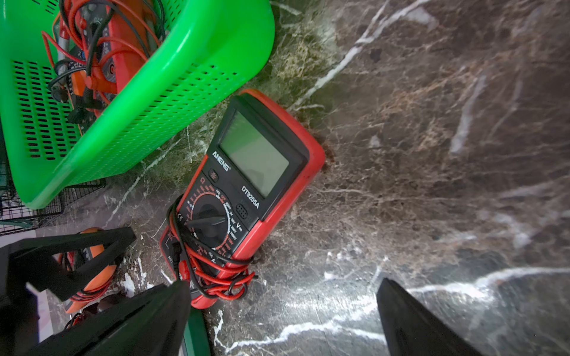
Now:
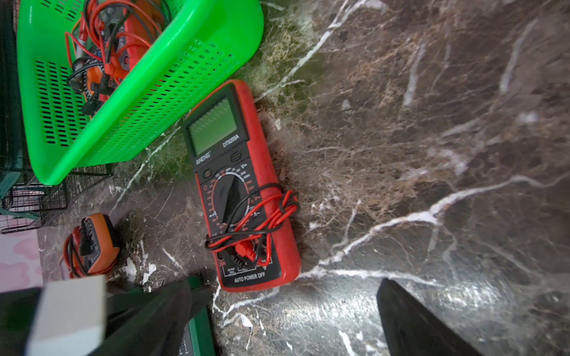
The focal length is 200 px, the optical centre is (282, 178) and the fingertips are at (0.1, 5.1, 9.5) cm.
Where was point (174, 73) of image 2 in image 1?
[166, 97]
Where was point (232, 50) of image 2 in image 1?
[235, 68]
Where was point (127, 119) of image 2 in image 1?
[117, 141]
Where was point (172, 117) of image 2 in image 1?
[168, 134]
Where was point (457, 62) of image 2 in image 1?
[530, 105]
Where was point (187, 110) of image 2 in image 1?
[184, 126]
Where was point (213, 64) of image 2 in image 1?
[213, 84]
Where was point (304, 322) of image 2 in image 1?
out of view
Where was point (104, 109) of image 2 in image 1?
[90, 134]
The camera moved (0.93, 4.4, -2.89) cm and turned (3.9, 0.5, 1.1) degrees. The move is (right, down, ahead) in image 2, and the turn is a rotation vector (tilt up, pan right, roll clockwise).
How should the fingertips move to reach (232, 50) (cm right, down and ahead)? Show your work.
Same point in image 1: (235, 68)
Lens distortion: small, but non-square pixels can throw off triangulation
Depth by eye ≈ 18.7 cm
Right of the camera ≈ -4.7 cm
Down from the camera ≈ -11.2 cm
From the fingertips = (right, down, depth) - fingertips = (-4.7, -11.2, 18.7) - (0.1, 5.1, 9.5) = (-4.8, -16.3, 9.2) cm
Would closing now pinch that exact spot? no
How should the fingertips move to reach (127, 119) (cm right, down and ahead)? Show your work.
Same point in image 1: (117, 141)
Lens distortion: small
With the camera's turn undone = (117, 141) rotated by (-3.9, -0.5, -1.1) degrees = (115, 158)
Disparity in y = 158 - 119 = 39 px
Pixels from centre = 158 - 178 = -20 px
Depth = (focal length * move down - pixels from centre * move ahead) / disparity = (200 * 4.4 - (-20) * (-2.89)) / 39 = (880 - 57.8) / 39 = 822.2 / 39 = 21.1 cm
Right of the camera ≈ -16.4 cm
Down from the camera ≈ -5.8 cm
From the fingertips = (right, down, depth) - fingertips = (-16.4, -5.8, 21.1) - (0.1, 5.1, 9.5) = (-16.5, -10.9, 11.6) cm
Would closing now pinch that exact spot? no
